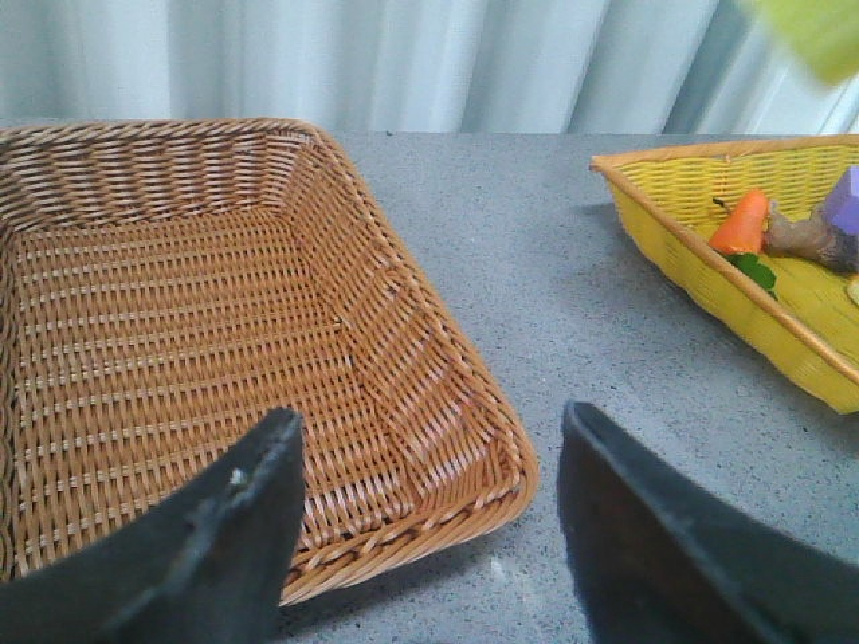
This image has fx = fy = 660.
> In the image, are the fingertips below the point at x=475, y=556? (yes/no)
No.
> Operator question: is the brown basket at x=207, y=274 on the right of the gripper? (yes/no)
No.
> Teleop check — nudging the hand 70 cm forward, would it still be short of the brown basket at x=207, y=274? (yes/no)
No.
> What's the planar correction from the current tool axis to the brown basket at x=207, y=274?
Left by 13.1 cm and down by 5.8 cm.
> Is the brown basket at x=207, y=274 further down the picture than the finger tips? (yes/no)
No.
